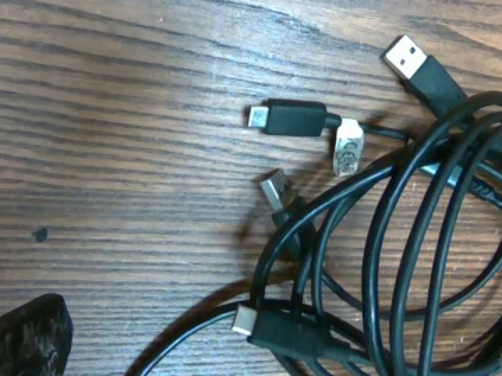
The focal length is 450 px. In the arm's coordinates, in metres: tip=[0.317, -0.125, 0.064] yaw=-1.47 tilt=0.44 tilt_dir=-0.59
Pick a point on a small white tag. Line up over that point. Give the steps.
Small white tag: at (347, 137)
Where the gripper would land: (234, 231)
Offset right in the picture ≈ 0.040 m
Offset up in the picture ≈ 0.035 m
Picture right, in the arm's axes = (cos(yaw), sin(yaw)) = (cos(-1.47), sin(-1.47)) = (0.101, -0.995)
Picture up, in the arm's axes = (-sin(yaw), cos(yaw)) = (0.995, 0.101)
Move = offset right × picture right + offset up × picture up = 0.040 × (0.101, -0.995) + 0.035 × (0.995, 0.101) = (0.039, -0.036) m
Goal = tip + move = (0.317, -0.125) + (0.039, -0.036) = (0.356, -0.161) m
Distance to move = √(0.039² + (-0.036)²) = 0.053 m
Lined up before the move (within 0.02 m)? 0.053 ≥ 0.02, so no
